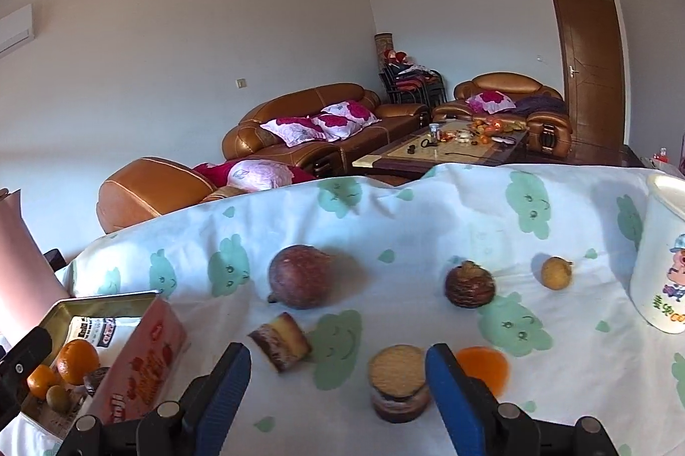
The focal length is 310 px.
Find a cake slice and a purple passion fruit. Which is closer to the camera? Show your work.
Cake slice: pixel (280, 341), depth ≈ 18.2 cm
Purple passion fruit: pixel (300, 276), depth ≈ 22.0 cm
Comparison: 18.2 < 22.0
Closer to the camera: cake slice
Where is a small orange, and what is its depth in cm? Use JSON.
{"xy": [483, 366], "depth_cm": 13.5}
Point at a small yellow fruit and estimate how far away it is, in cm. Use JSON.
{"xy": [556, 272], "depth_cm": 19.0}
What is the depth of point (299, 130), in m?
2.195
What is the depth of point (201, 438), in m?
0.065
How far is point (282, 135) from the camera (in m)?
2.207
